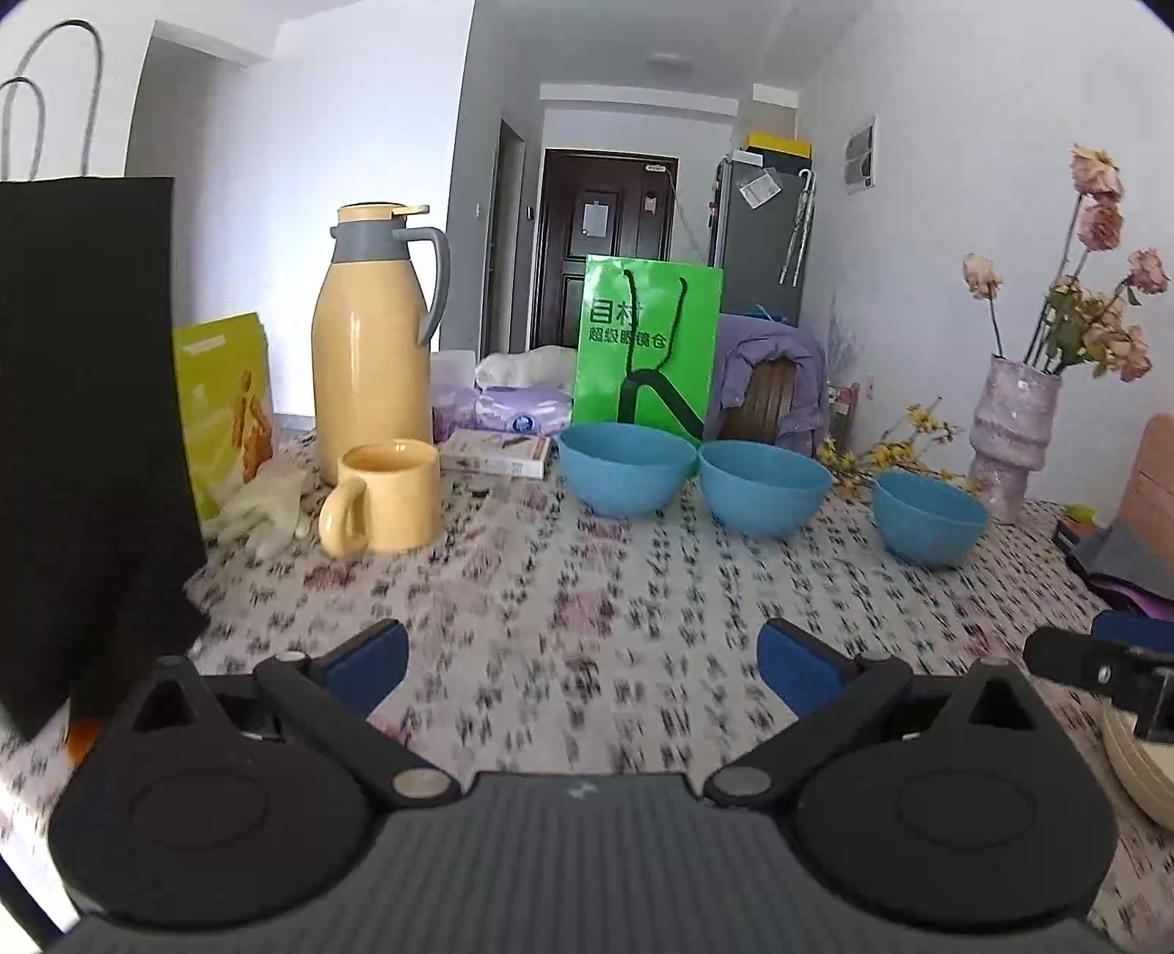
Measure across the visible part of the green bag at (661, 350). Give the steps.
Physical size ~ 16.5 cm
Edges: (579, 341), (713, 356)
Size in pixels = sqrt((713 - 579)**2 + (356 - 341)**2) = 135 px
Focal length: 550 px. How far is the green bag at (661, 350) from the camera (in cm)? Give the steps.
Depth = focal length * physical size / size in pixels = 550 * 16.5 / 135 = 67.2 cm
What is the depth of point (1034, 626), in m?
0.39
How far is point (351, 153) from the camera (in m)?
2.37
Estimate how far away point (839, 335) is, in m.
2.28
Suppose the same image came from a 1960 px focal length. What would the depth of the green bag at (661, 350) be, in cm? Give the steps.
Depth = focal length * physical size / size in pixels = 1960 * 16.5 / 135 = 239.6 cm
